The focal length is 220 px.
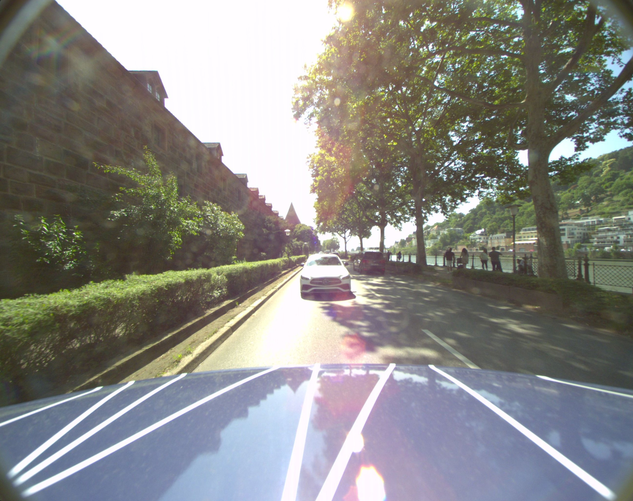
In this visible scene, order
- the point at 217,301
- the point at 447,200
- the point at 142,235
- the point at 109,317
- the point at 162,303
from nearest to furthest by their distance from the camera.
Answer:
the point at 109,317 → the point at 162,303 → the point at 217,301 → the point at 142,235 → the point at 447,200

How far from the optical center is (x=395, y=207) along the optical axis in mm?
34737

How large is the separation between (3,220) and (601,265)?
59.9ft

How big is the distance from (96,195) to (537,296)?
14.5 m

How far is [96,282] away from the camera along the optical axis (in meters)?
6.05

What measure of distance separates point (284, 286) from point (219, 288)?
5063 millimetres

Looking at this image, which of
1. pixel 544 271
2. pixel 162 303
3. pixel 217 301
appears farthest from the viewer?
pixel 544 271

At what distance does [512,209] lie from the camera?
432 inches

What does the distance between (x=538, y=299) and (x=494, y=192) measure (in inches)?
707

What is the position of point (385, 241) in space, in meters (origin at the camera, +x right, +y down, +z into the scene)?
(10.11, -1.65, 33.10)

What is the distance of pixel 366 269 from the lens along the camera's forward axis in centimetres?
1441

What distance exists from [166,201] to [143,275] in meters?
3.12

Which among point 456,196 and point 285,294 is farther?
point 456,196

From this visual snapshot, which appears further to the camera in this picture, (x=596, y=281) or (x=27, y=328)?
(x=596, y=281)

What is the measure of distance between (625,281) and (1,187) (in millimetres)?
18277

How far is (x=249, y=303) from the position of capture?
680cm

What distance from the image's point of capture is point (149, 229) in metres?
8.14

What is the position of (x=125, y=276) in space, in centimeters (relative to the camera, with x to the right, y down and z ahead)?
(-795, 98, 918)

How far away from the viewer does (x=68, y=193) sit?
630 centimetres

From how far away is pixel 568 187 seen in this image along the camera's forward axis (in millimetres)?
14009

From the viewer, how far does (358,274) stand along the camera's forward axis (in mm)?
16112

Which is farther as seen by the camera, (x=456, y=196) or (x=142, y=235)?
(x=456, y=196)

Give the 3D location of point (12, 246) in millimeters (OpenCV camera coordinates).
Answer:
(-7939, -172, 5777)
